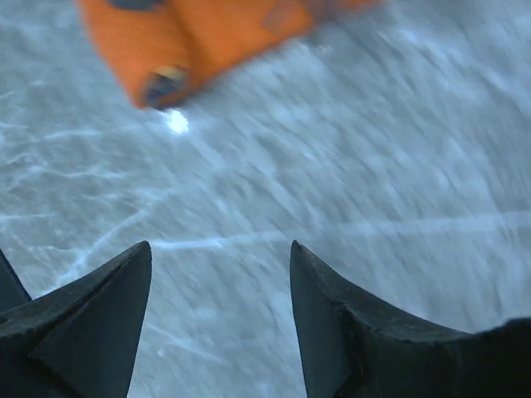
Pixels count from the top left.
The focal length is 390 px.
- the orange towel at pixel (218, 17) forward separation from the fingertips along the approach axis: 14.2 centimetres
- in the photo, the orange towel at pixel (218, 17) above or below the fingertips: above
